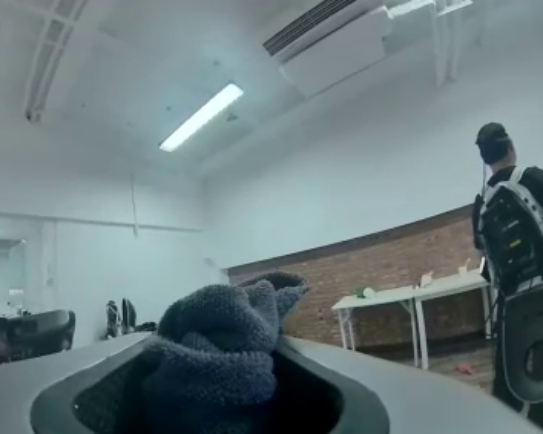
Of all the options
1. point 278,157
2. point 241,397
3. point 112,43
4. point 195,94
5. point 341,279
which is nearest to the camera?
point 241,397

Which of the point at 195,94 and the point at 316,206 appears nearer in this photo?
the point at 195,94

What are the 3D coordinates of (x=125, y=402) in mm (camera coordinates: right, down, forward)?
(-49, 69, 58)

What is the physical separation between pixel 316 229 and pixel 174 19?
2938mm

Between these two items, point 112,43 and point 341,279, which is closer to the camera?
point 112,43

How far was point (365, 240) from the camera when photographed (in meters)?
3.02

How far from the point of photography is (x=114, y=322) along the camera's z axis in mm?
1861

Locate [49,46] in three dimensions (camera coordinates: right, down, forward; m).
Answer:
(-1.972, -1.726, 1.271)

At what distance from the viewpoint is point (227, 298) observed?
0.09 m

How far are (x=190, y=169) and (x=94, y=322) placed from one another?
296.9 centimetres

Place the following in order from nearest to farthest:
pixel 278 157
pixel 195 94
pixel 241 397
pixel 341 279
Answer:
pixel 241 397
pixel 195 94
pixel 341 279
pixel 278 157

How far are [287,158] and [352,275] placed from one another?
6.159 ft

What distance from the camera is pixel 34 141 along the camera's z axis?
6.081 ft

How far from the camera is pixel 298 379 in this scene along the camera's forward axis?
0.08 m

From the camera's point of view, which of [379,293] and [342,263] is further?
[342,263]

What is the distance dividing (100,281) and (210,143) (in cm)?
256.3

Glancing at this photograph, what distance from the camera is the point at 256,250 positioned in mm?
3633

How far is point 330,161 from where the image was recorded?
3.20 metres

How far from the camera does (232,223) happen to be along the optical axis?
394.0cm

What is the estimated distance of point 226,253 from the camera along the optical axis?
3.92 metres

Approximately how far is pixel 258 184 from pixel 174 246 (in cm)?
167.6

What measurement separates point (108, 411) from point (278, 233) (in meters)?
3.44

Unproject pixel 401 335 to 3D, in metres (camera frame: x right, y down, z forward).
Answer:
(1.630, 1.379, 2.603)
